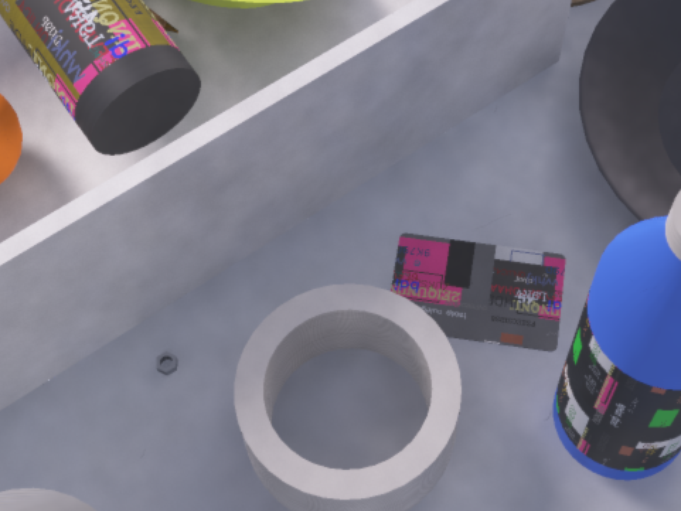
The range from the camera to the point at column 157, row 307 is 652 mm.
In this image, the depth of the point at column 416, row 330 is roughly 595 mm.
The camera is separated from the bottle located at column 661, row 331 by 474 mm.
A straight line from the bottle located at column 661, row 331 to the point at column 2, row 295 would be 274 mm long.
The depth of the point at column 407, row 213 is 676 mm.
